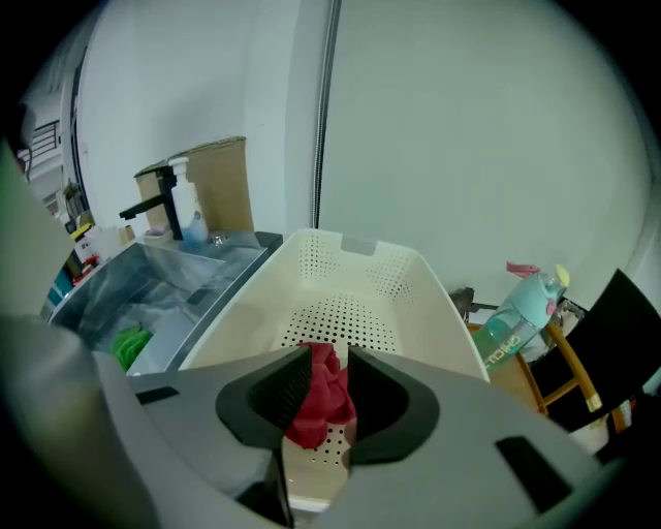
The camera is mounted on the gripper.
The distance from the camera to the spot at pixel (x=229, y=209) comes out to 32.0 centimeters.
Seen from the camera, the basket at (x=440, y=299) lies at a depth of 19.4 centimeters.
Relative to the camera, the sink at (x=196, y=273) sits at a depth of 20.1 centimeters.
The direct distance between the basket at (x=440, y=299) and the sink at (x=196, y=273) works out to 37.1 centimeters.
The distance from the spot at pixel (x=411, y=263) to the spot at pixel (x=437, y=218) is 30.8 centimeters.
